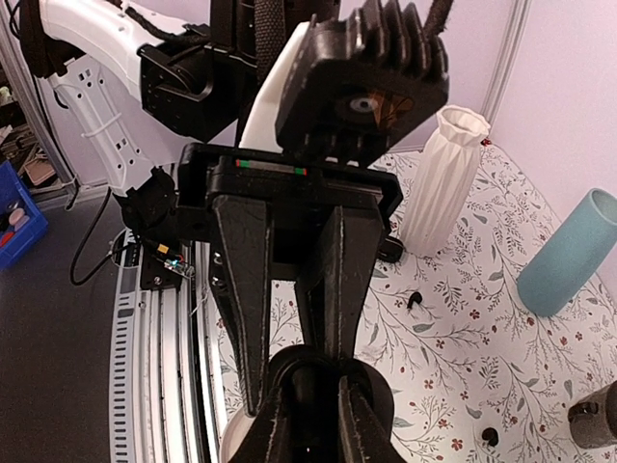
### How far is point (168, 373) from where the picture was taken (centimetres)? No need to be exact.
39 cm

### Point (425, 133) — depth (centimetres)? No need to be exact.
72 cm

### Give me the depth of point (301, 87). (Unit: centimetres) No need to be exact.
7 cm

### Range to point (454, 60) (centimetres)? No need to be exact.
62 cm

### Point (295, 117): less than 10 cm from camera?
yes

